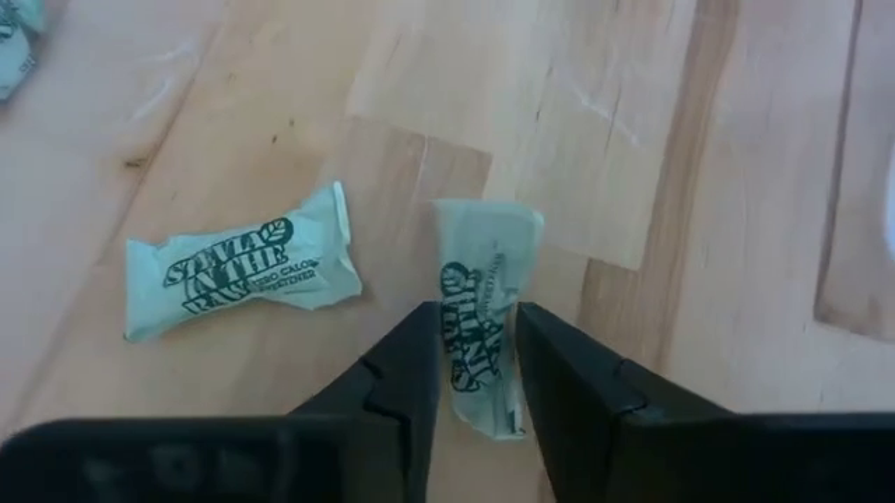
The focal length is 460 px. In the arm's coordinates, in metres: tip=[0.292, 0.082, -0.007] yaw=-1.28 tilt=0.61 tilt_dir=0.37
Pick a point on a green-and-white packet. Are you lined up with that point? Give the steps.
Green-and-white packet: at (490, 231)
Where the gripper would land if it went straight down: (488, 325)
Gap right in the image ~ 0.000 m
Gap up in the image ~ 0.022 m
Image right, in the arm's axes = (cos(yaw), sin(yaw)) = (cos(-1.28), sin(-1.28)) = (0.287, -0.958)
Image up, in the arm's axes = (-sin(yaw), cos(yaw)) = (0.958, 0.287)
Move = gap right * image right + gap up * image up = 0.000 * (0.287, -0.958) + 0.022 * (0.958, 0.287) = (0.021, 0.006) m
Goal = tip + move = (0.292, 0.082) + (0.021, 0.006) = (0.313, 0.088) m
Distance to move = sqrt(0.021**2 + 0.006**2) = 0.022 m
Lined up (within 0.02 m)? 0.022 >= 0.02, so no
